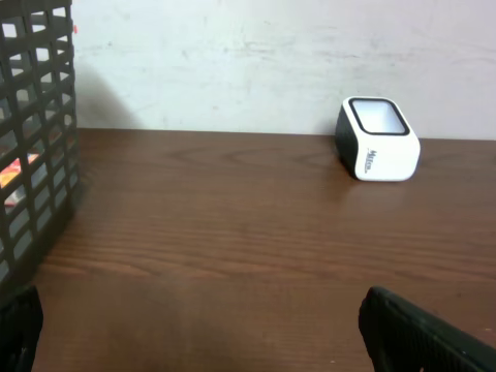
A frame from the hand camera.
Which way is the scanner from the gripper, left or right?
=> right
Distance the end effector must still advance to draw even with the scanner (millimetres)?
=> 365 mm
